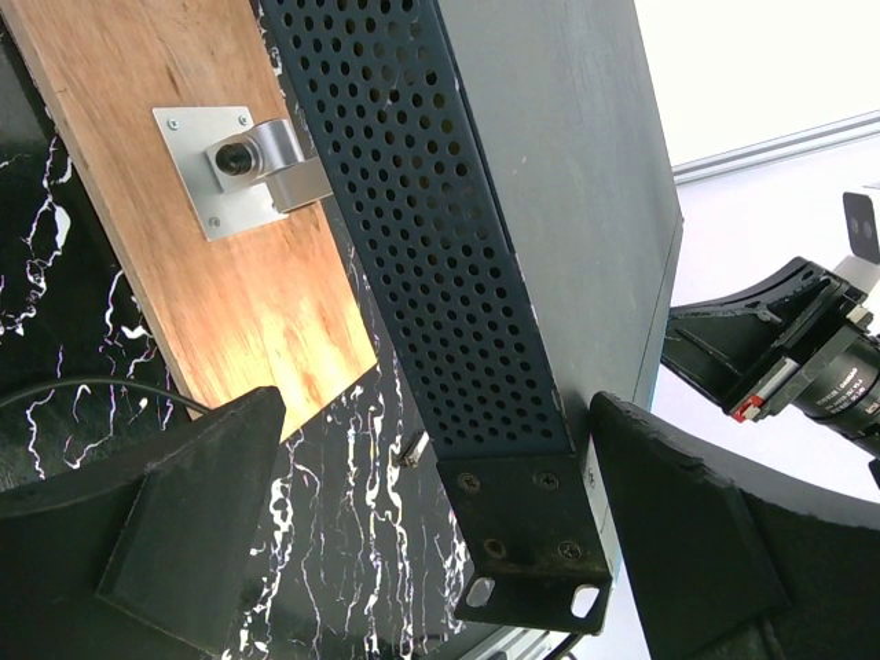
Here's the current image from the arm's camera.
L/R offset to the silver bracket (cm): left by 15.8
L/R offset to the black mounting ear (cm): right by 2.7
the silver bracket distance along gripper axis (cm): 27.8
